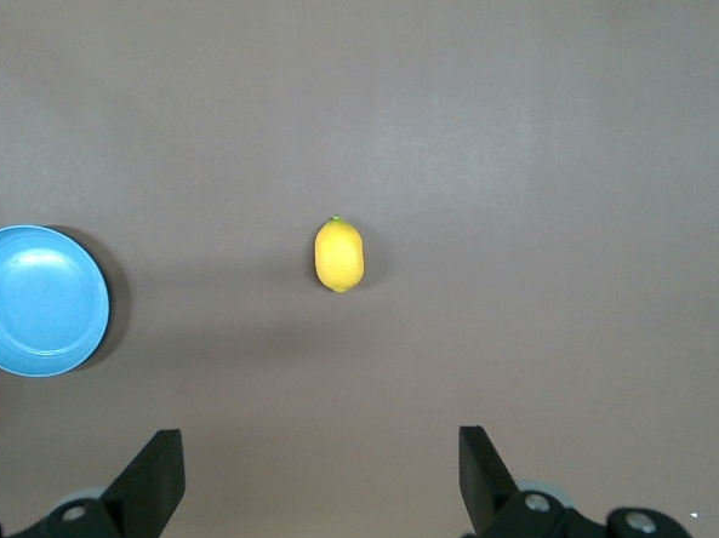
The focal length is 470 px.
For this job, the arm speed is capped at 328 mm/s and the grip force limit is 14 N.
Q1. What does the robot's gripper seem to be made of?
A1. Black plastic and metal screws

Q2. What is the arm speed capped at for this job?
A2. 328 mm/s

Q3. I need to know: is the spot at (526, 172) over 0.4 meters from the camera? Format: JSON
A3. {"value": true}

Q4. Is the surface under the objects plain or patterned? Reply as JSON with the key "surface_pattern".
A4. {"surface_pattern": "plain"}

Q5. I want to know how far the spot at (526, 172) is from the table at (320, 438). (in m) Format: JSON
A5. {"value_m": 0.443}

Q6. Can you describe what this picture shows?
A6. A yellow lemon and a round blue dish rest on a plain greyish-brown surface, with two black gripper fingers visible at the bottom edge.

